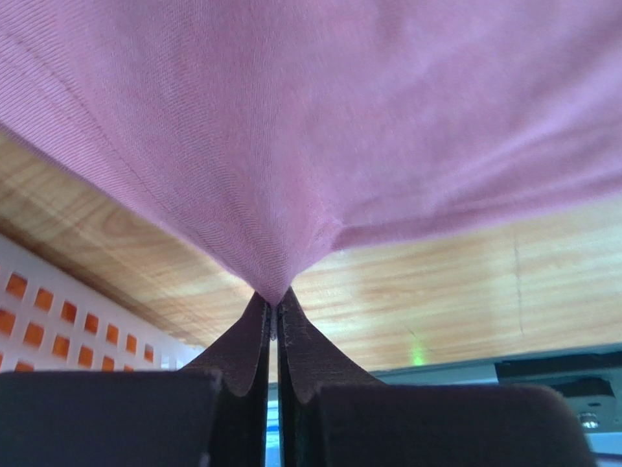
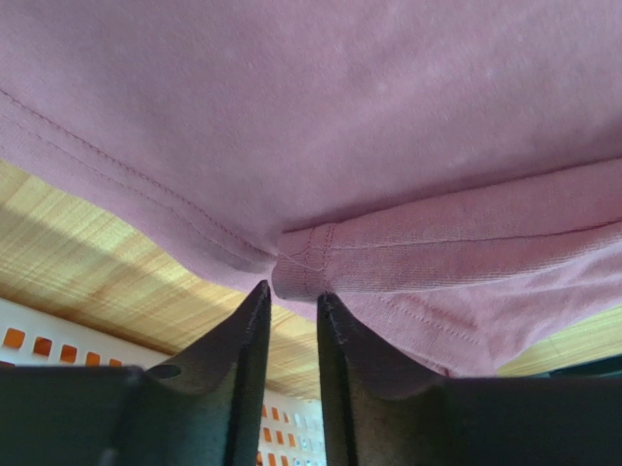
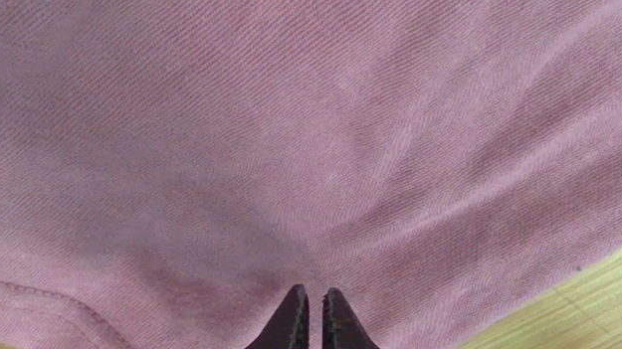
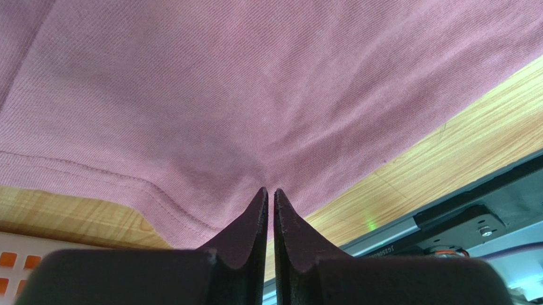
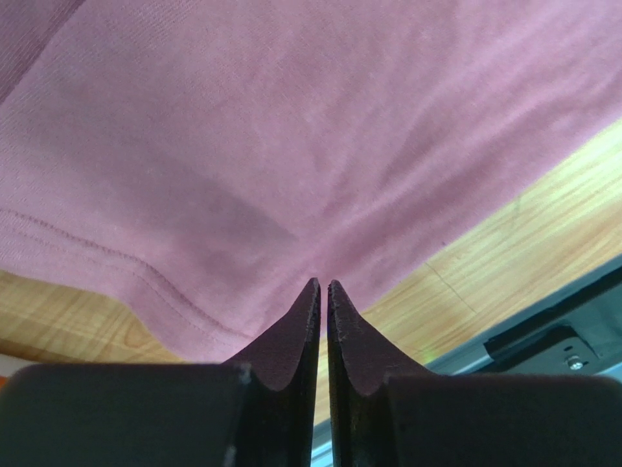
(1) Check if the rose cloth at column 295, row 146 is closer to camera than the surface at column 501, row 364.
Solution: yes
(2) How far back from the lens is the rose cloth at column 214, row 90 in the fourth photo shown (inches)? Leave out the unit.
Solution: 4.5
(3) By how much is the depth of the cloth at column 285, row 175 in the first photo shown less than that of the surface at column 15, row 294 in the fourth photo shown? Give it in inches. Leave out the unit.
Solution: 0.9
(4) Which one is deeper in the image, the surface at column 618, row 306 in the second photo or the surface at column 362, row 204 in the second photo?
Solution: surface at column 618, row 306 in the second photo
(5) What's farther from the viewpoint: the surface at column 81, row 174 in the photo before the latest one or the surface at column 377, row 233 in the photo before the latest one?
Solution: surface at column 377, row 233 in the photo before the latest one
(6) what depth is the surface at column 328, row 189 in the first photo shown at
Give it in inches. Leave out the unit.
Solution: 5.0
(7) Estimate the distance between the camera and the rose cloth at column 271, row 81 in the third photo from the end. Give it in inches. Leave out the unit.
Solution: 4.2
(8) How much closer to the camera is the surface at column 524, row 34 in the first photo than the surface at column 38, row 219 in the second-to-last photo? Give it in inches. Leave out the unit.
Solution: 3.1
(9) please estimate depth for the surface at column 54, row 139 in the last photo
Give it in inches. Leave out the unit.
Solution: 4.6
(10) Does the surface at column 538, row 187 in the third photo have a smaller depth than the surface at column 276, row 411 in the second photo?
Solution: yes
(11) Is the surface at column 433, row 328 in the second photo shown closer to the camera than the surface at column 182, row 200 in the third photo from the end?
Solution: no
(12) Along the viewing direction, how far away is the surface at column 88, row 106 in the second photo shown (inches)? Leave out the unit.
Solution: 4.1
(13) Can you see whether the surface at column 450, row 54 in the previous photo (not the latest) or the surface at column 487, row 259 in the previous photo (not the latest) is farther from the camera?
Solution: surface at column 487, row 259 in the previous photo (not the latest)
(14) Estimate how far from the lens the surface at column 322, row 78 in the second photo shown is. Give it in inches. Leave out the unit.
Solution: 4.1
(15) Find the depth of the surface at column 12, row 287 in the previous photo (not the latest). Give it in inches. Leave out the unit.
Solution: 5.8
